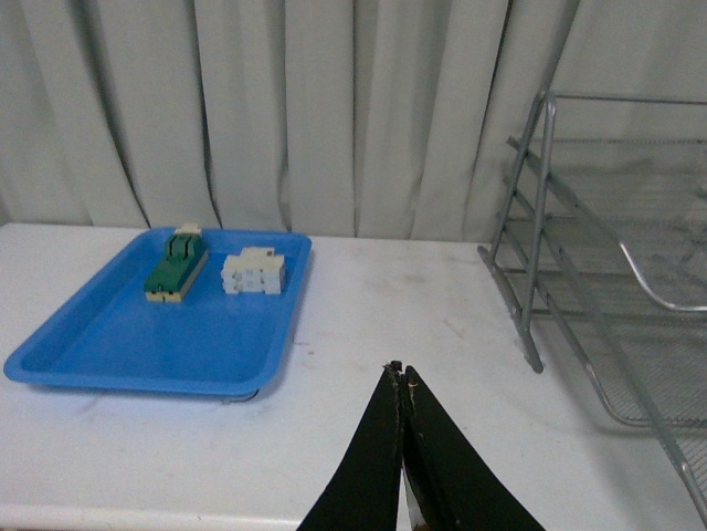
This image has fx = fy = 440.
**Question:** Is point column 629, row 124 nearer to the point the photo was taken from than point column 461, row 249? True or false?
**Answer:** True

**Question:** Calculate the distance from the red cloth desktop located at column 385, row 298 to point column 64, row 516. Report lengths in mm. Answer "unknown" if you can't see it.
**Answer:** unknown

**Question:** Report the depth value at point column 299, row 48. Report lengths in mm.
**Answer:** In this image, the depth of point column 299, row 48 is roughly 554 mm.

